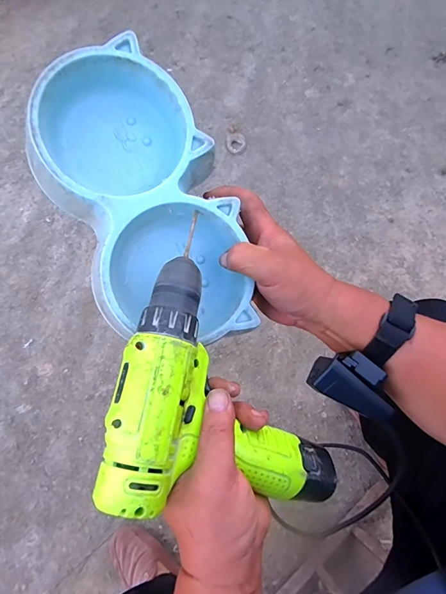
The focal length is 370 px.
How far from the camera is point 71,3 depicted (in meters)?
1.229

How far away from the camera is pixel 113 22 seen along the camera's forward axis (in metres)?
1.218

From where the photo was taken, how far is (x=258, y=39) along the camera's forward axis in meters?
1.219

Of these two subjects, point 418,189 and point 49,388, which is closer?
point 49,388

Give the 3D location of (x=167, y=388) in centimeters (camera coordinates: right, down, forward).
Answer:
(-3.7, 6.2, 24.7)

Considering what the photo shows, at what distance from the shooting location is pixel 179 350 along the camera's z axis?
0.258 meters

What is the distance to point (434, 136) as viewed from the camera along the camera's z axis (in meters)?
1.125

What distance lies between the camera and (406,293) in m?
0.931

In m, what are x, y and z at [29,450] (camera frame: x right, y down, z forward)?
(-0.424, 0.335, 0.802)

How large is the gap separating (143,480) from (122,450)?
0.075ft

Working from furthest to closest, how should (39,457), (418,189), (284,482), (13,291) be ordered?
(418,189)
(13,291)
(39,457)
(284,482)

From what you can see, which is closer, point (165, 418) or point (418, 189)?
point (165, 418)

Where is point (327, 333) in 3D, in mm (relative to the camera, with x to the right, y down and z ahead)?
(96, 33, 338)

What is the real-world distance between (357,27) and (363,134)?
1.444 feet

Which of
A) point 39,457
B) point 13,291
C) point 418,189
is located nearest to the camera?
point 39,457

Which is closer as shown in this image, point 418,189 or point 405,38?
point 418,189

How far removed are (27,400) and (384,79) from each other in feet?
4.524

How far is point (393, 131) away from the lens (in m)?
1.129

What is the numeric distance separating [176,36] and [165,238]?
1.183 meters

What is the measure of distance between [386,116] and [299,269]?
1.080 m

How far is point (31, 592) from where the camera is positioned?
0.721 metres

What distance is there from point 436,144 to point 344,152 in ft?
0.977

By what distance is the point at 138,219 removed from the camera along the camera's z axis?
32.9 cm
